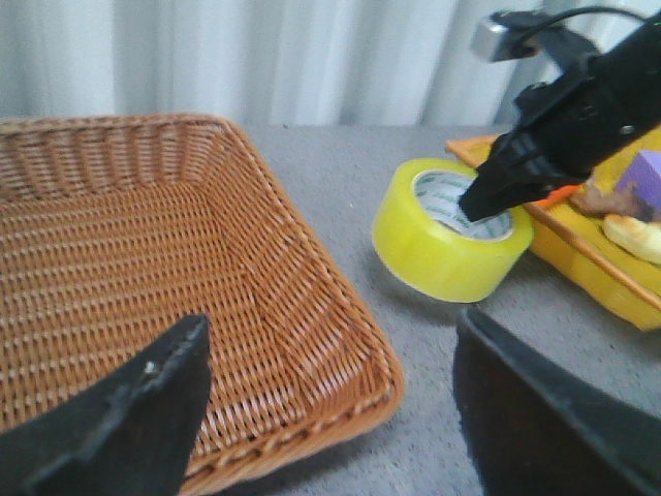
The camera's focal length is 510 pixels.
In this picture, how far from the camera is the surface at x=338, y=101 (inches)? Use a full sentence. Measured from the camera, the surface at x=338, y=101 is 26 inches away.
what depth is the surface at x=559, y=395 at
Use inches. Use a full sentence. From where the picture was taken, the surface at x=559, y=395 is about 3 inches away.
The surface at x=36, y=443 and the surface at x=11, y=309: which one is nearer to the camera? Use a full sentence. Checking the surface at x=36, y=443 against the surface at x=11, y=309, the one with less depth is the surface at x=36, y=443.
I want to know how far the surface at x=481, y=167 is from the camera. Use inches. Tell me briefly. The surface at x=481, y=167 sits 15 inches from the camera.
